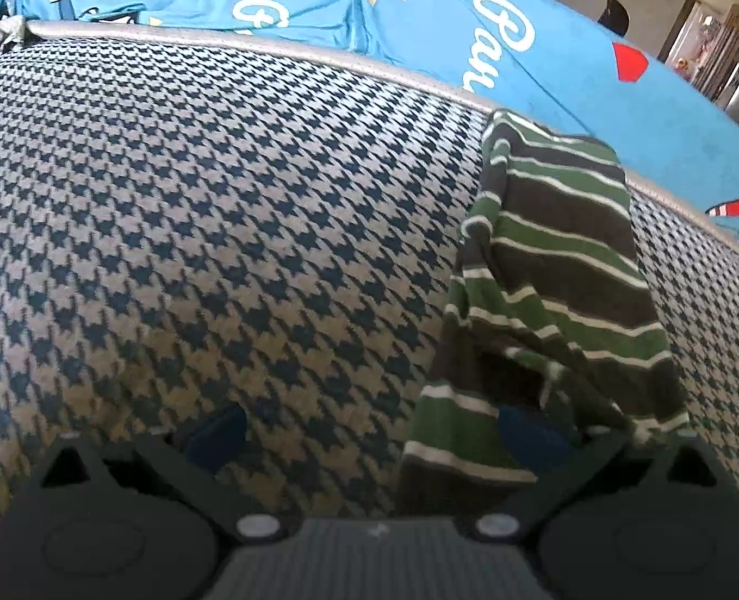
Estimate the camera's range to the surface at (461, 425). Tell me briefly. 16.9 centimeters.
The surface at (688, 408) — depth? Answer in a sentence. That's 22.3 centimeters.
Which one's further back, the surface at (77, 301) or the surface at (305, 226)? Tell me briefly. Looks like the surface at (305, 226).
